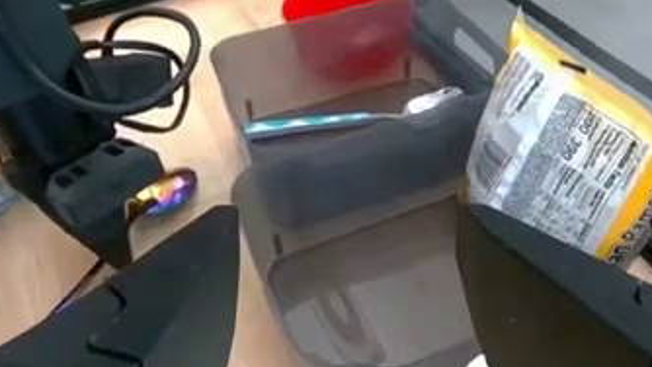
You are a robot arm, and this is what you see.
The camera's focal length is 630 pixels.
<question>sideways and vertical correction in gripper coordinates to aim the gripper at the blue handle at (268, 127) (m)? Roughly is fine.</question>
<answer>left by 0.03 m and down by 0.13 m</answer>
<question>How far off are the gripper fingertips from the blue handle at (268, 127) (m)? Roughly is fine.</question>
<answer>approx. 0.39 m</answer>
